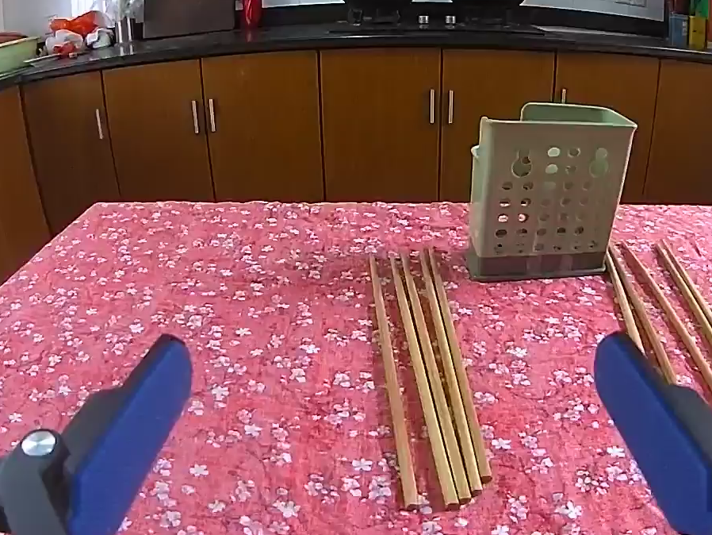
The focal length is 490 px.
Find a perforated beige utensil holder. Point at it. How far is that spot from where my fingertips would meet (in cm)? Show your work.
Where the fingertips would meet: at (394, 332), depth ~ 13.1 cm
Perforated beige utensil holder: at (549, 171), depth ~ 38.3 cm
Ahead = object depth - fingertip depth = 38.3 - 13.1 = 25.2 cm
Right of the fingertips ~ 12.5 cm
Down from the fingertips ~ -6.2 cm
Distance = sqrt(ahead**2 + right**2 + down**2) = sqrt(25.2**2 + 12.5**2 + (-6.2)**2) = 28.8 cm
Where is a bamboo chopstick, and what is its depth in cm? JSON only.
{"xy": [426, 254], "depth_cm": 46.6}
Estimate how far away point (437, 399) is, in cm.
28.5
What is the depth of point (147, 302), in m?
0.375
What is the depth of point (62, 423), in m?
0.240
